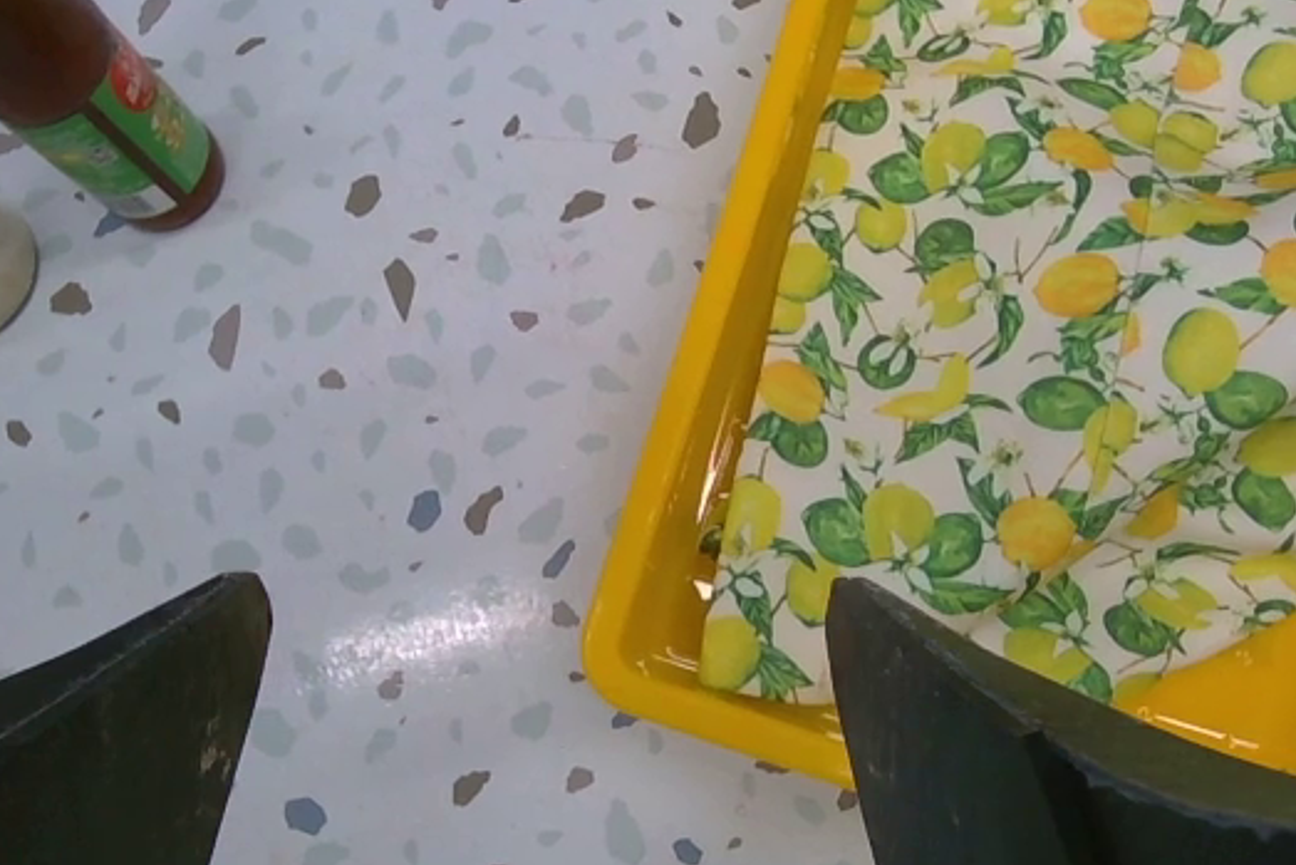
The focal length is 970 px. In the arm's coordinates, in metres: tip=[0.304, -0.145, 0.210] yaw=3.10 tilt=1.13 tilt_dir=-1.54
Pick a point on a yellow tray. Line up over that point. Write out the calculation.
Yellow tray: pixel (645, 623)
Spot straight below the gripper: (632, 657)
Offset right in the image ≈ 0.003 m
Offset up in the image ≈ 0.010 m
Image right, in the arm's axes = (cos(yaw), sin(yaw)) = (cos(3.10), sin(3.10)) = (-0.999, 0.042)
Image up, in the arm's axes = (-sin(yaw), cos(yaw)) = (-0.042, -0.999)
Move = offset right × image right + offset up × image up = 0.003 × (-0.999, 0.042) + 0.010 × (-0.042, -0.999) = (-0.003, -0.010) m
New position = tip + move = (0.304, -0.145) + (-0.003, -0.010) = (0.301, -0.155) m
Distance to move = √((-0.003)² + (-0.010)²) = 0.010 m
Lined up already (within 0.02 m)? 0.010 < 0.02, so yes
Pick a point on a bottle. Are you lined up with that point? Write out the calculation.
Bottle: pixel (18, 35)
Spot straight below the gripper: (632, 657)
Offset right in the image ≈ -0.184 m
Offset up in the image ≈ 0.185 m
Image right, in the arm's axes = (cos(yaw), sin(yaw)) = (cos(3.10), sin(3.10)) = (-0.999, 0.042)
Image up, in the arm's axes = (-sin(yaw), cos(yaw)) = (-0.042, -0.999)
Move = offset right × image right + offset up × image up = -0.184 × (-0.999, 0.042) + 0.185 × (-0.042, -0.999) = (0.176, -0.193) m
New position = tip + move = (0.304, -0.145) + (0.176, -0.193) = (0.480, -0.338) m
Distance to move = √(0.176² + (-0.193)²) = 0.261 m
Lined up (within 0.02 m)? 0.261 ≥ 0.02, so no
